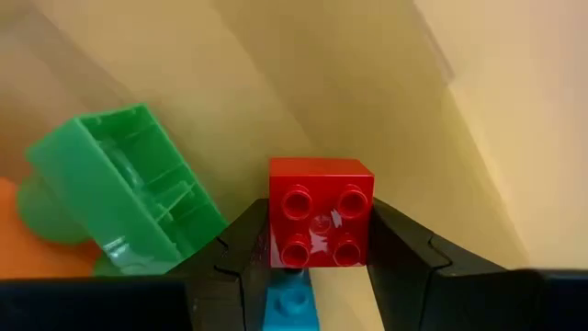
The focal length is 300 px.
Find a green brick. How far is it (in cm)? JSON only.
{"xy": [120, 197], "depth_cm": 7.7}
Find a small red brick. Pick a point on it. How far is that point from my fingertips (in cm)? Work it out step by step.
Where the fingertips would meet: pixel (322, 216), depth ≈ 10.9 cm
Small red brick: pixel (321, 225), depth ≈ 9.4 cm
Ahead = object depth − fingertip depth = 9.4 − 10.9 = -1.5 cm
Right of the fingertips ≈ -0.2 cm
Down from the fingertips ≈ 0.0 cm
Straight-line distance = √(ahead² + right² + down²) = √((-1.5)² + (-0.2)² + 0.0²) = 1.5 cm
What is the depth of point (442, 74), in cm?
10.9
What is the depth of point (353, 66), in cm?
10.7
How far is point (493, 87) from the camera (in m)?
0.11
